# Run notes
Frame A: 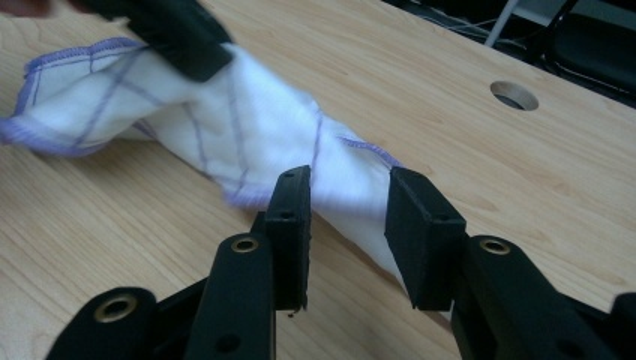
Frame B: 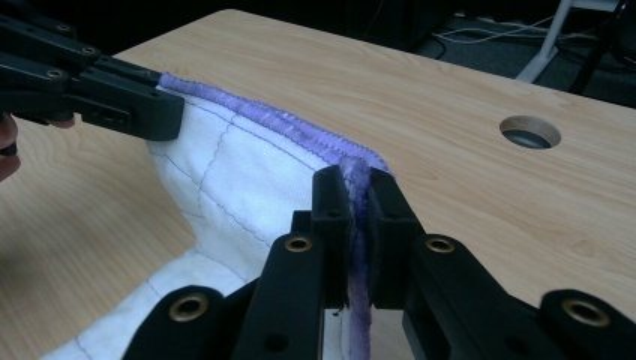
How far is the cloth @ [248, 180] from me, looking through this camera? 13 centimetres
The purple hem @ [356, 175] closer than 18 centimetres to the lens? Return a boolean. True
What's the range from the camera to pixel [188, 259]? 22 centimetres
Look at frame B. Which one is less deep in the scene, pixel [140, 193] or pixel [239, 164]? Pixel [239, 164]
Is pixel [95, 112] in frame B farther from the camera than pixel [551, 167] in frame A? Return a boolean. False
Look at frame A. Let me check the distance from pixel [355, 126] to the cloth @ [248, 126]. 12 centimetres
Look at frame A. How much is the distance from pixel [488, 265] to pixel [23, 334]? 19 centimetres
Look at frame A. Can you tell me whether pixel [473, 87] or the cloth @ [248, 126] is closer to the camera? The cloth @ [248, 126]
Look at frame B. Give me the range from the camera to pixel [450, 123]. 31 centimetres
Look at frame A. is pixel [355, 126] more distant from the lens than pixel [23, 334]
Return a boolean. True
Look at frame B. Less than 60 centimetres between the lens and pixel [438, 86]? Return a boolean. True
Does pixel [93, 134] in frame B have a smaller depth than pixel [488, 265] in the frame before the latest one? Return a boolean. False
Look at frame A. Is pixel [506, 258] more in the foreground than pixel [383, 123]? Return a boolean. True
